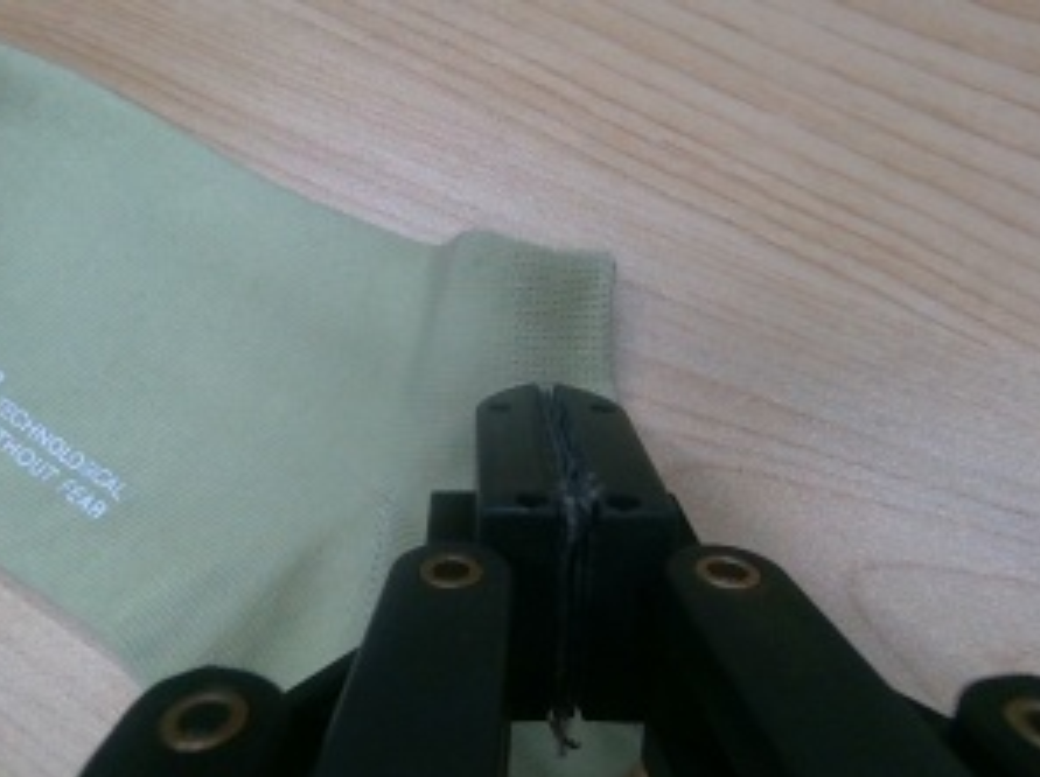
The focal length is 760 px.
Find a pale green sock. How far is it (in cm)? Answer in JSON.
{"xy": [145, 369], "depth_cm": 12.5}
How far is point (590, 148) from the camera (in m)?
0.136
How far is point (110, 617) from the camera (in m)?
0.112
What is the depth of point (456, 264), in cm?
12.8
